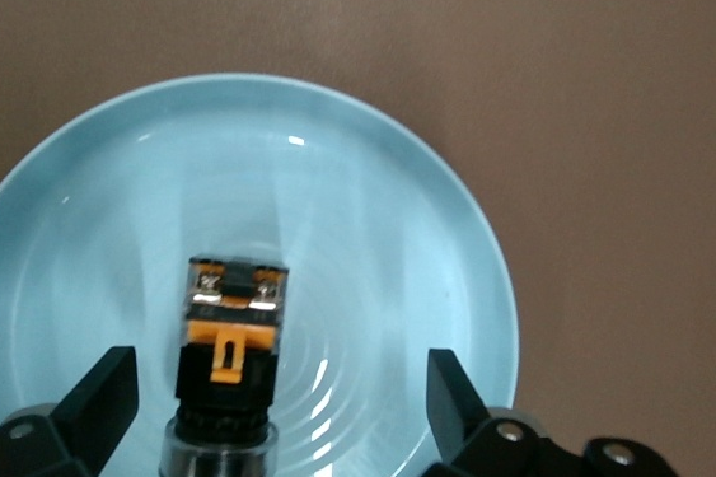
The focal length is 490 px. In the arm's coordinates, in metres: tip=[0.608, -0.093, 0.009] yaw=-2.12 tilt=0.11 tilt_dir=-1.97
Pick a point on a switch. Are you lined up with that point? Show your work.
Switch: at (230, 369)
Going straight down, the gripper lands at: (280, 362)
Gap right in the image ≈ -0.016 m
Gap up in the image ≈ 0.014 m
Image right, in the arm's axes = (cos(yaw), sin(yaw)) = (cos(-2.12), sin(-2.12)) = (-0.522, -0.853)
Image up, in the arm's axes = (-sin(yaw), cos(yaw)) = (0.853, -0.522)
Move = gap right × image right + gap up × image up = -0.016 × (-0.522, -0.853) + 0.014 × (0.853, -0.522) = (0.020, 0.006) m
Goal = tip + move = (0.608, -0.093) + (0.020, 0.006) = (0.628, -0.087) m
Distance to move = √(0.020² + 0.006²) = 0.021 m
Lined up (within 0.02 m)? 0.021 ≥ 0.02, so no
